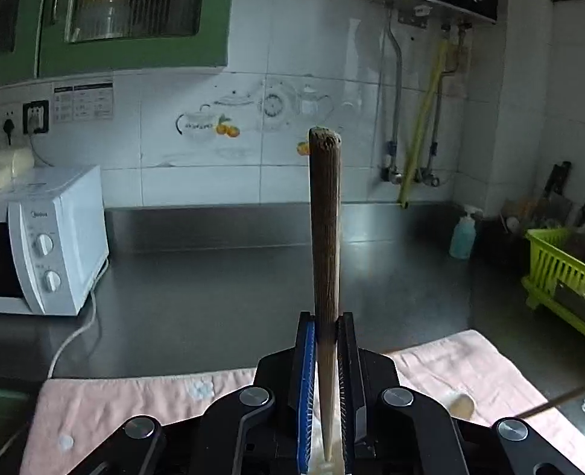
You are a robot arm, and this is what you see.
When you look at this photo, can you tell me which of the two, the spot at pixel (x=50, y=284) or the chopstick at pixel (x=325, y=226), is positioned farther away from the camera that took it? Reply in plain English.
Of the spot at pixel (x=50, y=284) and the chopstick at pixel (x=325, y=226), the more remote from the camera is the spot at pixel (x=50, y=284).
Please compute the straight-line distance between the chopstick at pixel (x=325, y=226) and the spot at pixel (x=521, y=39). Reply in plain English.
The real-world distance between the chopstick at pixel (x=325, y=226) and the spot at pixel (x=521, y=39) is approximately 1184 mm.
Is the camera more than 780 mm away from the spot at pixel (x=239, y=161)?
Yes.
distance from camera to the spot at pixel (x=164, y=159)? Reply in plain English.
Relative to the camera, the spot at pixel (x=164, y=159) sits at a depth of 941 mm.
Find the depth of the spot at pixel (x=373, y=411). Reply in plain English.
The spot at pixel (x=373, y=411) sits 74 mm from the camera.
